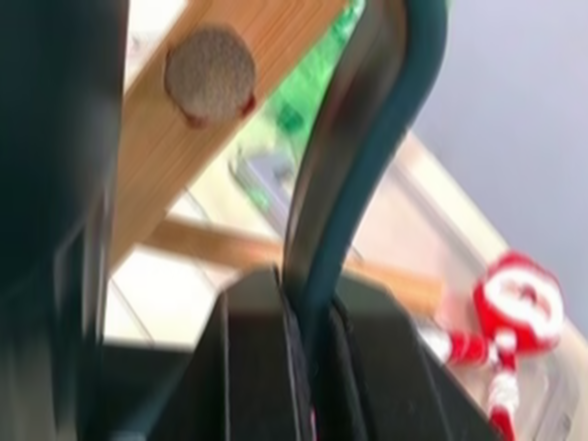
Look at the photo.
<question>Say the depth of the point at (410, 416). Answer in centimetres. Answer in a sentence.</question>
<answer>Measured from the camera, the point at (410, 416) is 6.7 cm away.</answer>
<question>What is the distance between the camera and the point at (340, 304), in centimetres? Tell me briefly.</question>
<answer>The depth at the point at (340, 304) is 8.2 cm.</answer>
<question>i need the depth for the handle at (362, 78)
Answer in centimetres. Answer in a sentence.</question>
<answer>The camera is separated from the handle at (362, 78) by 7.4 cm.</answer>
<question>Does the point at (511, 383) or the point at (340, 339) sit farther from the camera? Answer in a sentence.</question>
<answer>Between the point at (511, 383) and the point at (340, 339), the one lying at greater depth is the point at (511, 383).</answer>
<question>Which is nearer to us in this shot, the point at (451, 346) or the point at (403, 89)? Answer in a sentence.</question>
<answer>Between the point at (451, 346) and the point at (403, 89), the one more in the foreground is the point at (403, 89).</answer>
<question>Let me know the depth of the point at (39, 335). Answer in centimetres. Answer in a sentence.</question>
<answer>The range from the camera to the point at (39, 335) is 7.4 cm.</answer>
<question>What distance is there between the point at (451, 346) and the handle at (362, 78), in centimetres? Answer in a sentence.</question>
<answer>A string stretched from the point at (451, 346) to the handle at (362, 78) would measure 37.2 cm.</answer>
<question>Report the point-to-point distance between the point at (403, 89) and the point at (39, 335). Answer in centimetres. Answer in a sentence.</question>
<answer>Going straight from the point at (403, 89) to the point at (39, 335) covers 4.4 cm.</answer>
